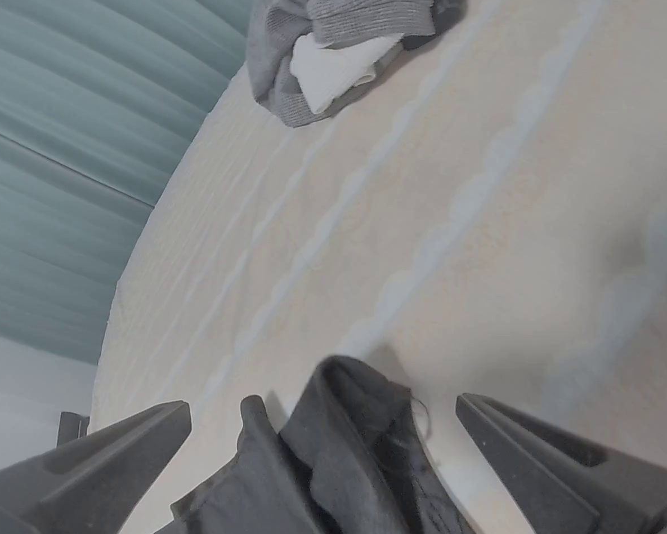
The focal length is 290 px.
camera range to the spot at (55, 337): 5 feet.
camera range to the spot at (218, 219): 1 foot.
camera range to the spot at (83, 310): 5 feet.
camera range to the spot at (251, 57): 1 foot.
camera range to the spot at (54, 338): 5 feet.
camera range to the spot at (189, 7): 3 feet.
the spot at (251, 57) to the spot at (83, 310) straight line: 7 feet.
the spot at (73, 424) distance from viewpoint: 5 feet.
